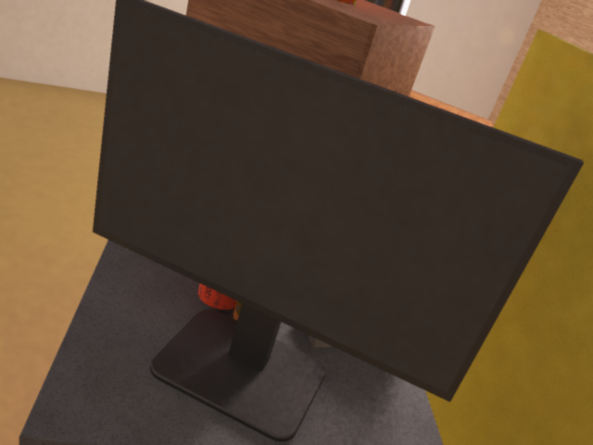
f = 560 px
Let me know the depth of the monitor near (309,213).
The monitor near (309,213) is at a depth of 0.666 metres.
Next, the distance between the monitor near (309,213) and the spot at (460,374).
Taking depth into account, the monitor near (309,213) and the spot at (460,374) are 0.264 metres apart.
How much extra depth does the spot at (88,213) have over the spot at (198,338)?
The difference in camera distance, the spot at (88,213) minus the spot at (198,338), is 1.671 metres.
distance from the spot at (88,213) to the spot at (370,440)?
Taking depth into account, the spot at (88,213) and the spot at (370,440) are 2.046 metres apart.
